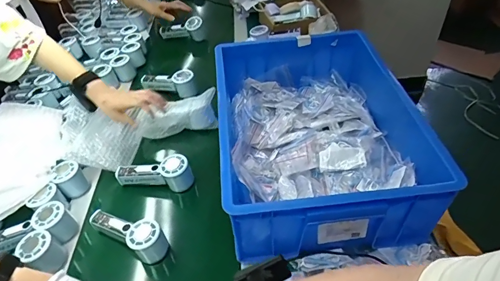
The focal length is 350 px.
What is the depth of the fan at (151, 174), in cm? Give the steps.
Edges: (120, 184), (191, 168)
Physical span ≈ 15.0 cm
Apparent span = √((191 − 120)² + (184 − 168)²) = 73 px
Depth = focal length × physical span / apparent span = 350 × 15.0 / 73 = 71.9 cm
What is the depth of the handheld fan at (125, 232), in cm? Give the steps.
Edges: (96, 209), (164, 257)
Physical span ≈ 15.0 cm
Apparent span = √((164 − 96)² + (257 − 209)²) = 83 px
Depth = focal length × physical span / apparent span = 350 × 15.0 / 83 = 63.3 cm
